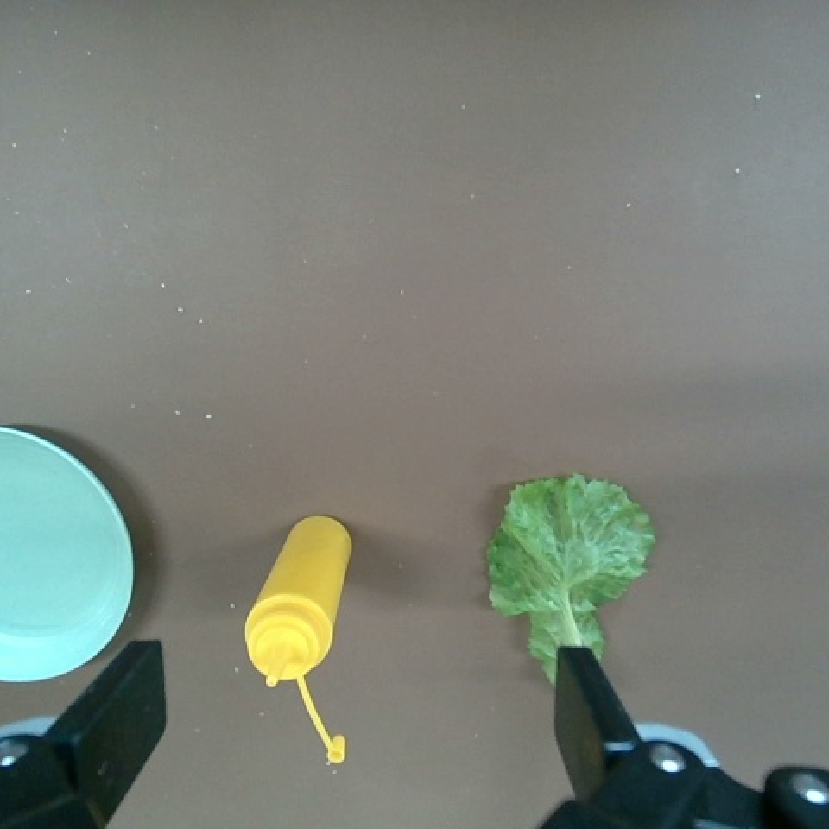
Looking through the camera, which side of the yellow squeeze bottle seen at column 289, row 626 does the lettuce leaf sit on, left or right? Format: JSON
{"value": "right"}

A person stands opposite the camera, facing it. Is 'reach left from the lettuce leaf' the right advice for getting the yellow squeeze bottle seen at column 289, row 626? Format: JSON
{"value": "no"}

